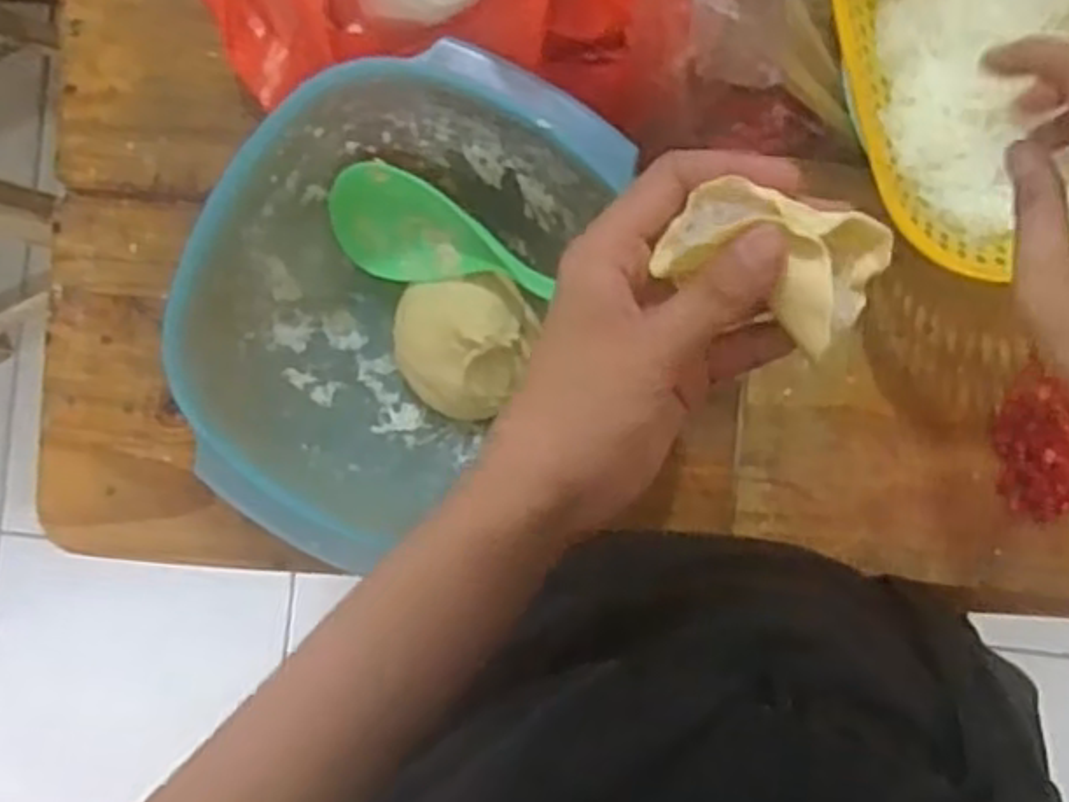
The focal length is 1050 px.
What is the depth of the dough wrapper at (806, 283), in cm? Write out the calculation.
Endpoints: (679, 210), (866, 304)
Actual span ~ 6.9 cm
Apparent span = sqrt((866 - 679)**2 + (304 - 210)**2) = 209 px
Distance = focal length * actual span / apparent span = 1050 * 6.9 / 209 = 34.7 cm
